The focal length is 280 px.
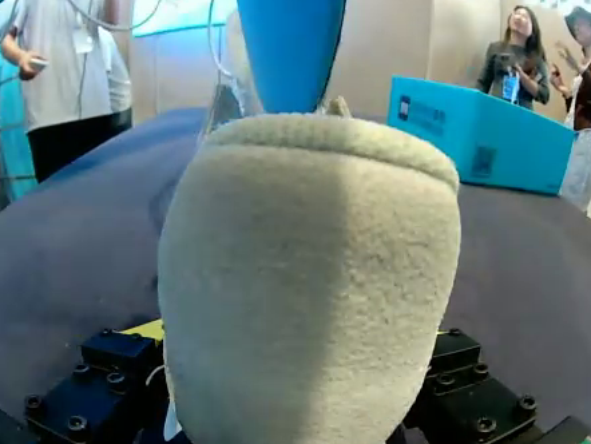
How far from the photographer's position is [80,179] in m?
0.31

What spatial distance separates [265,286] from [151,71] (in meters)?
2.09

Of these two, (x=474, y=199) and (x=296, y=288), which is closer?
(x=296, y=288)

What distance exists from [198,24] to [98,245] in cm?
176.4

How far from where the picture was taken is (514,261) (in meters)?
0.21

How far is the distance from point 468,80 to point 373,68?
673mm

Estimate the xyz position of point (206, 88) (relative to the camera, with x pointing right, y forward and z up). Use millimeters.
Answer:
(-592, 1679, 895)

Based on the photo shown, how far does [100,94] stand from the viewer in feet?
2.27

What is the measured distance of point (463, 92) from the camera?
1.109 ft

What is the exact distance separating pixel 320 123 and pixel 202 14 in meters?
1.89

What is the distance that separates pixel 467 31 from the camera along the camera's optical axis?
4.115 ft

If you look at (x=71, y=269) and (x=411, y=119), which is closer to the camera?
(x=71, y=269)

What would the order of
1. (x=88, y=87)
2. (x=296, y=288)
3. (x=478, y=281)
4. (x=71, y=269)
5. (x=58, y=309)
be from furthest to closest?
(x=88, y=87) → (x=478, y=281) → (x=71, y=269) → (x=58, y=309) → (x=296, y=288)

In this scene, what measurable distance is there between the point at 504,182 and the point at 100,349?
1.708 ft

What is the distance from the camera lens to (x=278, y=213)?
4.7 cm

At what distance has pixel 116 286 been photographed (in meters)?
0.16

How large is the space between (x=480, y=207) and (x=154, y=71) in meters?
2.02

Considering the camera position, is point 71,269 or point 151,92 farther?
point 151,92

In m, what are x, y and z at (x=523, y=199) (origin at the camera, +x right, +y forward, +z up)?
(0.371, 0.346, 0.032)

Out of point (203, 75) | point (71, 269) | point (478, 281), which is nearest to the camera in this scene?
point (71, 269)

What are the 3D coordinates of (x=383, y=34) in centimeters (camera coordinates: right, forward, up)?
(55.7, 139.9, 115.0)

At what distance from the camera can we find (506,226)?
0.27m

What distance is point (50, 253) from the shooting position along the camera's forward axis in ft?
0.57
